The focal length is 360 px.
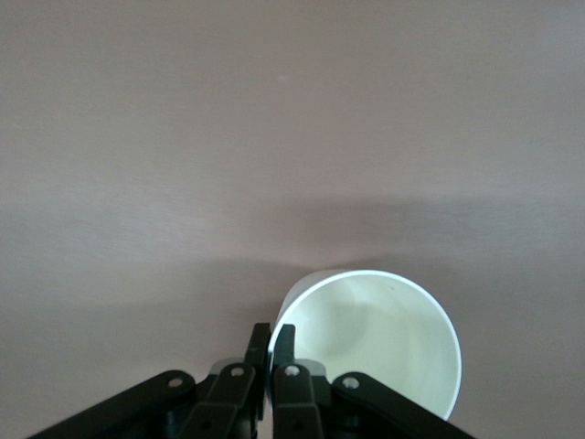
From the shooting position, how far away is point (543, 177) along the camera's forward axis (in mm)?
249

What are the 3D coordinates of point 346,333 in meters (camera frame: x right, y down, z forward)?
(0.032, 0.068, 0.221)

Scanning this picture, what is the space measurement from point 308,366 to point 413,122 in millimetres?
181

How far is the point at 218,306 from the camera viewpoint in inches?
9.28

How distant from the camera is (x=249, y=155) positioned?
23.7 centimetres

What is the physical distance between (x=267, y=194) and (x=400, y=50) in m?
0.135

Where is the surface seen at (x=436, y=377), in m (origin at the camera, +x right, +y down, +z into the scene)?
(0.063, 0.069, 0.158)

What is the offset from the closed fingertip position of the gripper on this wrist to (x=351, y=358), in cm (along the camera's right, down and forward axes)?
(4.5, 2.1, 5.3)

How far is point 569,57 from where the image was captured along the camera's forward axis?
25.0 cm

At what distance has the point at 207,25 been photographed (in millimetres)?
236

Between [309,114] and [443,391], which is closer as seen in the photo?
[443,391]

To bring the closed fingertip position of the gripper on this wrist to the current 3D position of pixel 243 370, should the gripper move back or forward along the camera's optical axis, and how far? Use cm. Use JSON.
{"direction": "back", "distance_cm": 4.4}

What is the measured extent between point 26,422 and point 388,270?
257 millimetres

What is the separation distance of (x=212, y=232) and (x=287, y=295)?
0.065m

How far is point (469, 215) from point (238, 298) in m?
0.169

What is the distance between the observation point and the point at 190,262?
0.235m

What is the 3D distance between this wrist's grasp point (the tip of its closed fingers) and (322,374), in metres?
0.042

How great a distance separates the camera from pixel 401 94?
243 mm

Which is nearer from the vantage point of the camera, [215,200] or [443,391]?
[443,391]

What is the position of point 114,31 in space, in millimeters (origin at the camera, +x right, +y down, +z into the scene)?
(-119, -127, 232)

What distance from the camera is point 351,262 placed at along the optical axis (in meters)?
0.241

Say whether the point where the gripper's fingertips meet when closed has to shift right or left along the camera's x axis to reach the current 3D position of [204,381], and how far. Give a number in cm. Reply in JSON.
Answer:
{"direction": "left", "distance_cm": 2.1}

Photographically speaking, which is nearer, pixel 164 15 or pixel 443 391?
pixel 443 391

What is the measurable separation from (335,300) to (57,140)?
20.8 centimetres

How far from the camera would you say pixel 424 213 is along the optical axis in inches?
9.59
